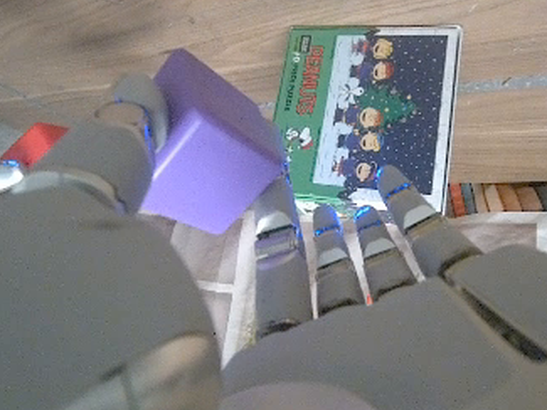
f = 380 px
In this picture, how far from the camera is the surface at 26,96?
About 692mm.
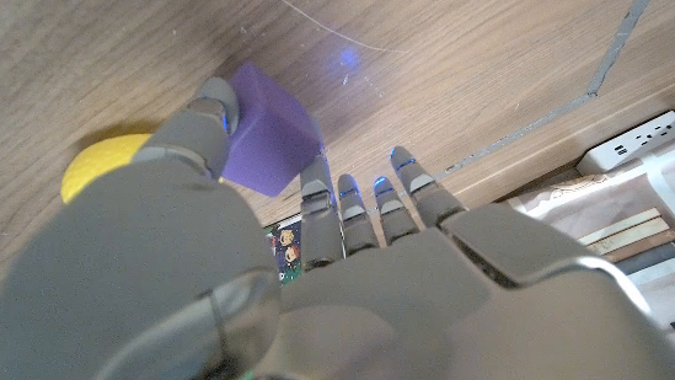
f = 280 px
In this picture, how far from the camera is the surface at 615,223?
About 436mm.
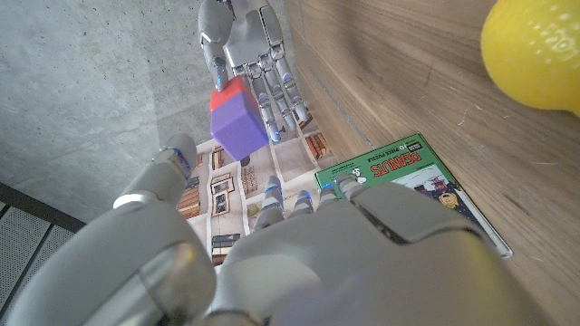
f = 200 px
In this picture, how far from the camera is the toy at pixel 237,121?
About 186mm.
